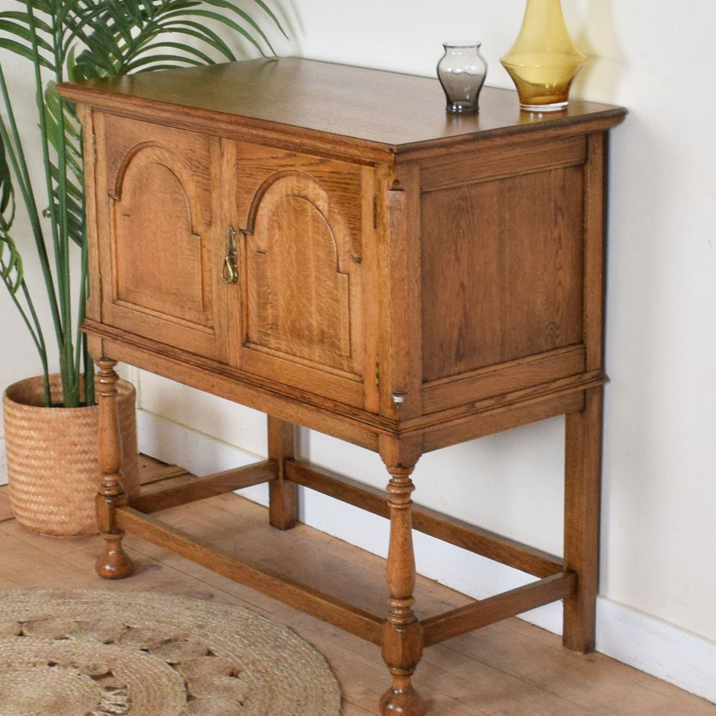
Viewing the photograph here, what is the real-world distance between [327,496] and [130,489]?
565mm

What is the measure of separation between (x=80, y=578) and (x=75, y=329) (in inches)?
58.6

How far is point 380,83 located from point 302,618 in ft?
3.98

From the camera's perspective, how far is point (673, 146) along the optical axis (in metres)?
4.19

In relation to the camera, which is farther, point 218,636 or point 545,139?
point 218,636

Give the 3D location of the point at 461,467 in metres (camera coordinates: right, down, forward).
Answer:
(0.24, 0.25, 5.18)

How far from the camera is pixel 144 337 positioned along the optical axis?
16.3 ft

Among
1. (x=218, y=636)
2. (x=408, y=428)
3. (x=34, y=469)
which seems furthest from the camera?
(x=34, y=469)

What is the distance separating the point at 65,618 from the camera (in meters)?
5.02

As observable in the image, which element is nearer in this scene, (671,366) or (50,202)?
(671,366)

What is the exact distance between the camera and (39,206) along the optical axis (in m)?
6.49

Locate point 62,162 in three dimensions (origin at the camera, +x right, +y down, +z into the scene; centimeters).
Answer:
(-72, -48, 545)

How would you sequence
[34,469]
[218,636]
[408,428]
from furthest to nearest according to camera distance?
[34,469] > [218,636] > [408,428]

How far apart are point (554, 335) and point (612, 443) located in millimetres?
374

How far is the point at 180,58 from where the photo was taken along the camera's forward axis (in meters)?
5.48

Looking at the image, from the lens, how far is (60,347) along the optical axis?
577 cm

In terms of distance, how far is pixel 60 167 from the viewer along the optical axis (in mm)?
5471

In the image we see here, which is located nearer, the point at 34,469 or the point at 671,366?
the point at 671,366

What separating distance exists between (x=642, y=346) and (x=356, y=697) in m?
0.91

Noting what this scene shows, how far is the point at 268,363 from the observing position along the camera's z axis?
4436mm

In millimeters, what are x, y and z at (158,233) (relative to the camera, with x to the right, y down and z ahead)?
(-427, -267, 4777)

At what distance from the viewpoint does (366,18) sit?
17.0 ft

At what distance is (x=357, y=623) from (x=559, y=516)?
2.17 feet
